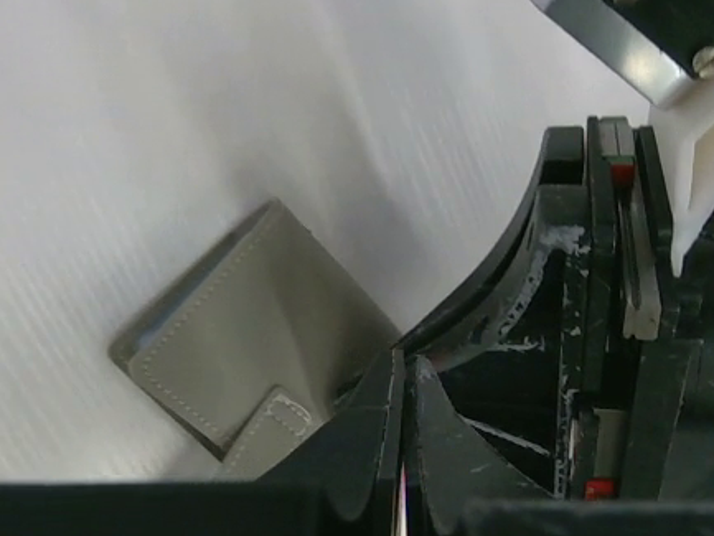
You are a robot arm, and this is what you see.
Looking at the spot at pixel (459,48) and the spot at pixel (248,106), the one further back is the spot at pixel (459,48).
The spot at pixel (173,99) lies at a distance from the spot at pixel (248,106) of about 2.5 cm.
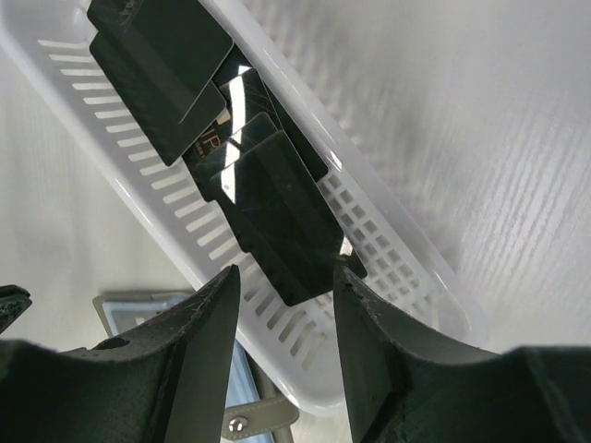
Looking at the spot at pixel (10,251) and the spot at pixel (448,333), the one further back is the spot at pixel (10,251).
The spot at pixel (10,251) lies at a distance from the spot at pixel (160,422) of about 32.4 cm.
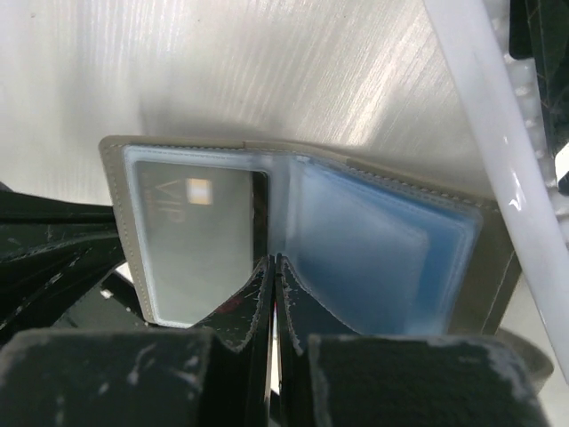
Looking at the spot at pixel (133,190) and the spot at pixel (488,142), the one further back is the spot at pixel (133,190).
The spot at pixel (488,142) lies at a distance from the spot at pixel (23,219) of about 16.1 cm.
